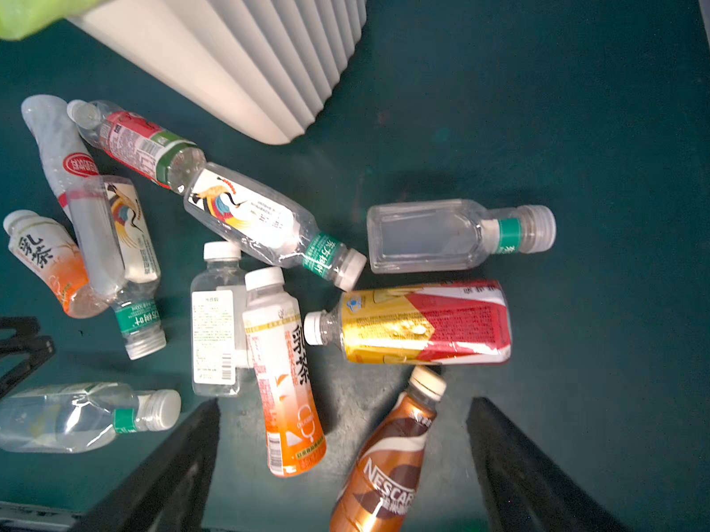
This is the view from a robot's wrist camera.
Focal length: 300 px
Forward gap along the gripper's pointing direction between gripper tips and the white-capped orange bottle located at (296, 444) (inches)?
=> 4.4 inches.
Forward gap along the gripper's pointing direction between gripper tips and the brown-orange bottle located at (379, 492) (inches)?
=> 3.1 inches.
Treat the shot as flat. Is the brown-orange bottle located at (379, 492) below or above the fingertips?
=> Below.
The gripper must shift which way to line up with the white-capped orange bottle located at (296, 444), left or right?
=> Left.
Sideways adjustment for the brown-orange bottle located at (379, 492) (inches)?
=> Right 1.4 inches.
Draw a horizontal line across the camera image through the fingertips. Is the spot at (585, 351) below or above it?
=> Above.
